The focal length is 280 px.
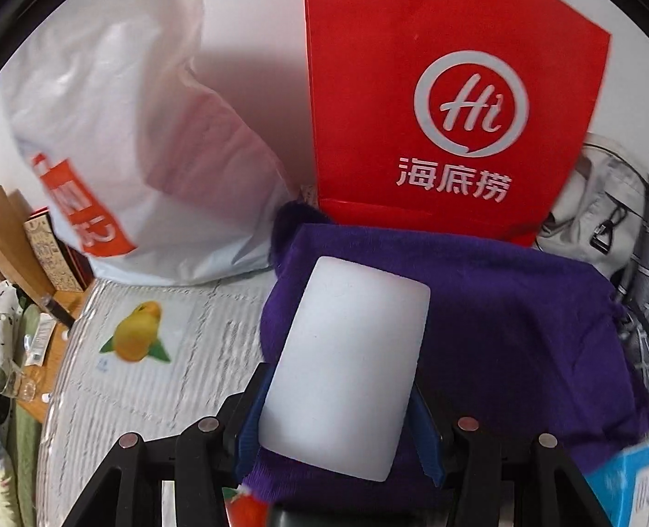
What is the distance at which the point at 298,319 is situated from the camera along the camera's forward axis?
10.8 centimetres

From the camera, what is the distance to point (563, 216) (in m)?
0.223

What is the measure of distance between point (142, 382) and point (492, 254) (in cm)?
33.5

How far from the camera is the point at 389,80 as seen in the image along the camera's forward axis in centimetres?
15.6

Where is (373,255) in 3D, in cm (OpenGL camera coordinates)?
(4.2, 0.7, -24.2)

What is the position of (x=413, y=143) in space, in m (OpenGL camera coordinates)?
(0.064, 0.090, -0.189)

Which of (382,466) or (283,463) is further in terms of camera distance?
(283,463)

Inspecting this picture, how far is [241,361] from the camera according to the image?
0.670 ft

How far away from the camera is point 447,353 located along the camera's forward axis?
19.9 centimetres

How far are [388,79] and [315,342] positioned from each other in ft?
0.550

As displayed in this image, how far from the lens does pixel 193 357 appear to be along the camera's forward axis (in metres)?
0.205

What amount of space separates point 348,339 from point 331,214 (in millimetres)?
174

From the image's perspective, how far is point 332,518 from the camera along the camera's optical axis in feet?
0.292

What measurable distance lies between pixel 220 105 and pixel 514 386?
30.7 cm

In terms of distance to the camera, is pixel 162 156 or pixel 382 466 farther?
pixel 162 156

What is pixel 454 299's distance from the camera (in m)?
0.232

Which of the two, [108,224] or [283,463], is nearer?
[283,463]
